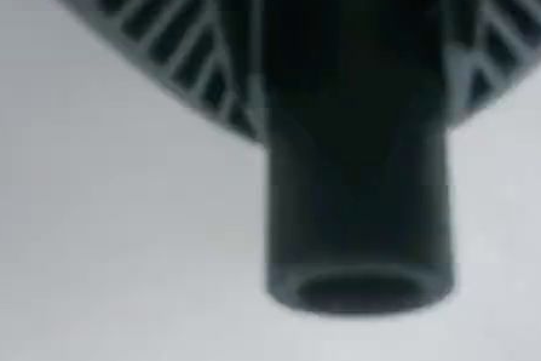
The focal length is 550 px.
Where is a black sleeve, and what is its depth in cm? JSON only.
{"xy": [358, 176], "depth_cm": 7.7}
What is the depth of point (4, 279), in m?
0.168
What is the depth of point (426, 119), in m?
0.083
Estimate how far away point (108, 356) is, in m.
0.163
